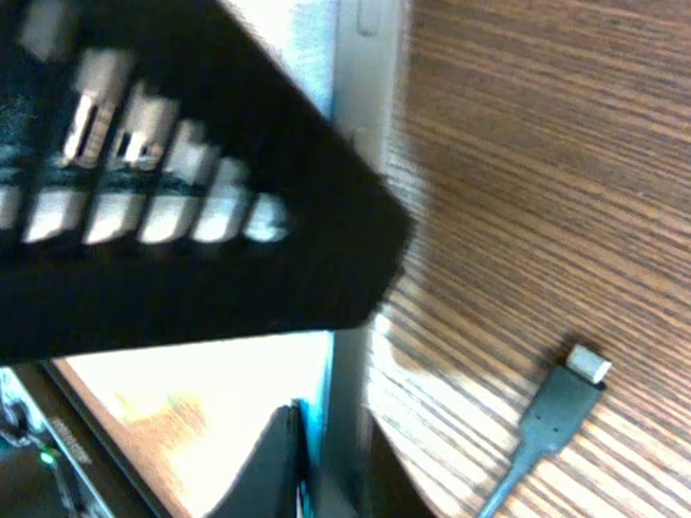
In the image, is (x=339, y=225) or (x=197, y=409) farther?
(x=197, y=409)

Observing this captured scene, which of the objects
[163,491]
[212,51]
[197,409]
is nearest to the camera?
[212,51]

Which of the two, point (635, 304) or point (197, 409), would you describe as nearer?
point (635, 304)

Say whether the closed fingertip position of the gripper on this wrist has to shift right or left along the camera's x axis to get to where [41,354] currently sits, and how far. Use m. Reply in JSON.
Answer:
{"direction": "left", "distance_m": 0.025}

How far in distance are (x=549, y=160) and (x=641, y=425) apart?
0.217 feet

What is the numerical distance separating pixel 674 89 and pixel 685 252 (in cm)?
3.3

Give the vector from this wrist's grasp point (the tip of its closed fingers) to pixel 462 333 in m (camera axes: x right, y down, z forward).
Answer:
(0.037, -0.013, 0.040)

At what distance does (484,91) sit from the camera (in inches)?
4.60

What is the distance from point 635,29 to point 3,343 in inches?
4.68

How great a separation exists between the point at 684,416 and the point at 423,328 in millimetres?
65

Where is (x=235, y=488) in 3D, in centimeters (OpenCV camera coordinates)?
(-1.5, 3.1, 6.2)

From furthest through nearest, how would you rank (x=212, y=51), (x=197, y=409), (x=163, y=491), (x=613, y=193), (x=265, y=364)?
(x=163, y=491)
(x=197, y=409)
(x=265, y=364)
(x=613, y=193)
(x=212, y=51)

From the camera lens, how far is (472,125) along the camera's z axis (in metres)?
0.120

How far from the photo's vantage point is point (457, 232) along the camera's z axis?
0.129m

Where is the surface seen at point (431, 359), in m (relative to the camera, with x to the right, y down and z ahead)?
(0.026, 0.030, 0.143)

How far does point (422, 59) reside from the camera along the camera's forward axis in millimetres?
124

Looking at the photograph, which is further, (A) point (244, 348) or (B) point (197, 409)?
(B) point (197, 409)

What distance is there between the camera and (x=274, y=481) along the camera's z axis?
0.063 metres

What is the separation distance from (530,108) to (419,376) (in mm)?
83

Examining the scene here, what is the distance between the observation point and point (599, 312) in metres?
0.112

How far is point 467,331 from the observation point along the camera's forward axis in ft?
0.439

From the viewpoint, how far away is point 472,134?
12.1 centimetres

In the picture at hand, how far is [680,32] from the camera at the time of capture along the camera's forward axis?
92 millimetres

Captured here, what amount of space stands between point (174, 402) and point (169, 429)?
0.024 metres

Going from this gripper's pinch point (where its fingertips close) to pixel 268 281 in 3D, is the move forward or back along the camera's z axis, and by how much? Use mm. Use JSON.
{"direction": "back", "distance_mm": 44}

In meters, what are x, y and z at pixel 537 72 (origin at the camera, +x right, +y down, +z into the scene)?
(0.044, -0.043, 0.109)

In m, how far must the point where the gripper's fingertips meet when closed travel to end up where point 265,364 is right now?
0.103
